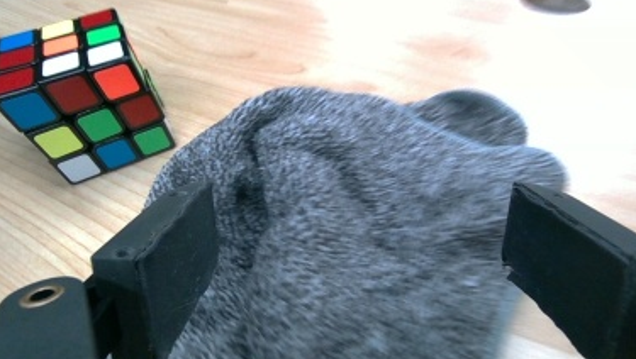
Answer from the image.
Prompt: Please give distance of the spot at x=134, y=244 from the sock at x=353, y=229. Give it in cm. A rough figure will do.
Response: 8 centimeters

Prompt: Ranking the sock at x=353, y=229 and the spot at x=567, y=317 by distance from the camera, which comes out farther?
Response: The sock at x=353, y=229

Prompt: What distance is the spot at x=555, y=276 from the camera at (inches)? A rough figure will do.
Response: 3 inches

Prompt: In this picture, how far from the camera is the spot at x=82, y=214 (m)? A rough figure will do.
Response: 0.18 meters

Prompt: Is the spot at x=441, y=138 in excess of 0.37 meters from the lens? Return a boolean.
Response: False

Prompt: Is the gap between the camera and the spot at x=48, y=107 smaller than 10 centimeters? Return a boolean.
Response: False

